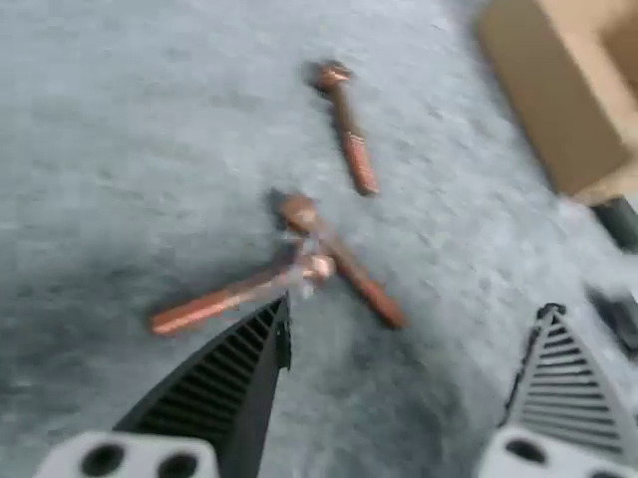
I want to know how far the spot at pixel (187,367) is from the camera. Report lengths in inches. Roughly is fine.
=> approx. 4 inches
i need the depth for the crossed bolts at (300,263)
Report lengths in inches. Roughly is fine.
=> approx. 8 inches
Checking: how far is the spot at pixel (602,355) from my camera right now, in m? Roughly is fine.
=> approx. 0.24 metres
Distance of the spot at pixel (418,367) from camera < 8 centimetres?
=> nope
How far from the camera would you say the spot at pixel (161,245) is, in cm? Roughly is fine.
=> approx. 18 centimetres
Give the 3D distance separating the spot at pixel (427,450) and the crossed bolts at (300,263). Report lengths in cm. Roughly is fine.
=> approx. 9 centimetres
